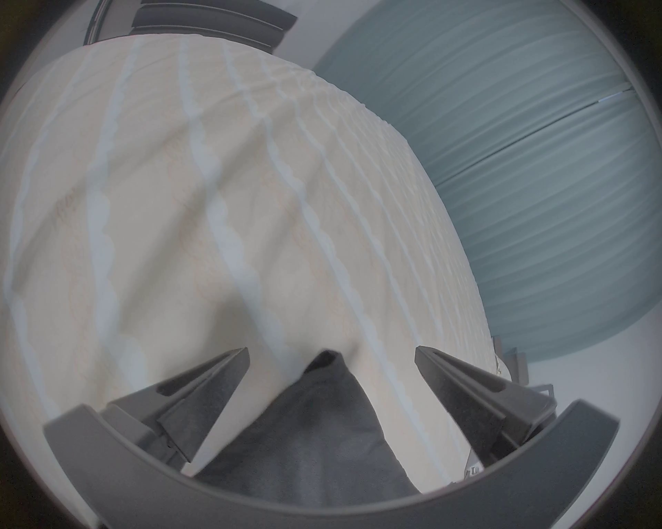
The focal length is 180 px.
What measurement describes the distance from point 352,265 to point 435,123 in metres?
1.409

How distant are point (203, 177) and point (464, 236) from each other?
1.422 metres

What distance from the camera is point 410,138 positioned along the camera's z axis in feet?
3.482

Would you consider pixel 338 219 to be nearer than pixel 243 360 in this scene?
No

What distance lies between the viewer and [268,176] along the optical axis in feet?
0.447

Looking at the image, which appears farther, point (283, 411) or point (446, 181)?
point (446, 181)

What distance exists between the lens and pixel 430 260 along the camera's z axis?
33.6 centimetres

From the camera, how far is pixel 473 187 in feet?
3.035

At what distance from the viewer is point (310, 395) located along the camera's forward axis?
0.309ft

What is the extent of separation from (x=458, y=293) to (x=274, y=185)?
0.531m

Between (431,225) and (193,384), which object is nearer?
(193,384)

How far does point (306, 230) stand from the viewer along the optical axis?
0.146m

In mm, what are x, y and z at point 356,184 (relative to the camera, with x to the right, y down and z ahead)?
(37, -111, 232)

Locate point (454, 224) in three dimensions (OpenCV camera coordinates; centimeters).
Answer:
(87.8, -28.4, 109.1)

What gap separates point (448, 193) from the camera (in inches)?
41.22

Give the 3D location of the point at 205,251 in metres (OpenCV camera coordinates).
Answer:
(-0.071, -0.008, 0.090)

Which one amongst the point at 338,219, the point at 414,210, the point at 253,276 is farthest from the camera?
the point at 414,210

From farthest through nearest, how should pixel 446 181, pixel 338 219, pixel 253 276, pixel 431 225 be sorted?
pixel 446 181, pixel 431 225, pixel 338 219, pixel 253 276

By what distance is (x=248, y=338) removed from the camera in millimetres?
92

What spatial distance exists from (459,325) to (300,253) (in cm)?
43.7

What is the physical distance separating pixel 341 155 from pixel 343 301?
209 mm

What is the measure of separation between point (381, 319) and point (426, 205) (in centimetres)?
47.2

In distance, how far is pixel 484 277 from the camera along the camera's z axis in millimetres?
1052
